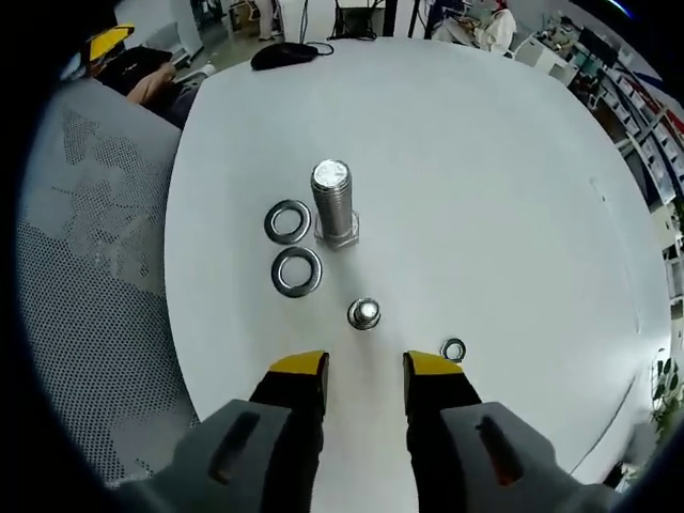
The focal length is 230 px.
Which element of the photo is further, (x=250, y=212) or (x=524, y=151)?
(x=524, y=151)

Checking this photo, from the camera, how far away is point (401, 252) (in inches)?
6.07

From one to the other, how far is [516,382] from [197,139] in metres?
0.405

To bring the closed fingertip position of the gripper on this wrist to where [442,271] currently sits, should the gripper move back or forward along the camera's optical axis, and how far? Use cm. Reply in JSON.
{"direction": "forward", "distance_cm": 2.3}

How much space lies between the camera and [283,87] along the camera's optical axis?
0.731ft

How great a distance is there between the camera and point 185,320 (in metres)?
0.132

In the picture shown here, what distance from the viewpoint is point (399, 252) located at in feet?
0.506

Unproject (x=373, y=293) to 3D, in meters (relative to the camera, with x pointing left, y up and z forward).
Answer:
(-0.009, -0.025, 0.145)

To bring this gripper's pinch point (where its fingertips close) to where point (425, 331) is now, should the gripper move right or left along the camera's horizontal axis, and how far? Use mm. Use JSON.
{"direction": "right", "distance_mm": 32}

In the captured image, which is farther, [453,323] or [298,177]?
[298,177]

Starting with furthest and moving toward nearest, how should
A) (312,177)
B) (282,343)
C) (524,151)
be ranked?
(524,151)
(282,343)
(312,177)

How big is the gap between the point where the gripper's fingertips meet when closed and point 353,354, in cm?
1.7

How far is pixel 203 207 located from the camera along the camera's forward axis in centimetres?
16.3

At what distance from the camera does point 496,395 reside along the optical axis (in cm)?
12.1

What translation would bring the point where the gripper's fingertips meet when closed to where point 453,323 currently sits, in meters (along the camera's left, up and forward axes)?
(-0.053, 0.009, 0.012)

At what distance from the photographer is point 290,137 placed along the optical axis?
0.188 meters

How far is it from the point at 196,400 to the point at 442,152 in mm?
302

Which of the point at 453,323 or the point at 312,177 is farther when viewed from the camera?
the point at 453,323

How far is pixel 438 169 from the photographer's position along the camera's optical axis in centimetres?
18.0

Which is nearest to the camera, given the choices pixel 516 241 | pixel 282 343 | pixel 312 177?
pixel 312 177

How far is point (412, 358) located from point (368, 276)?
6.6 cm

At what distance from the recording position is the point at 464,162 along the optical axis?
0.185 metres

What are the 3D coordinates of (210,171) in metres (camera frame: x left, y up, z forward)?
(0.147, 0.082, 0.176)

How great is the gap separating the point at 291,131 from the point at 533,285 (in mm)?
263

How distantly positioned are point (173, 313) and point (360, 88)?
1.004 ft

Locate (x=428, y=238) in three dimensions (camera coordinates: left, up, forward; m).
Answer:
(-0.050, 0.012, 0.158)
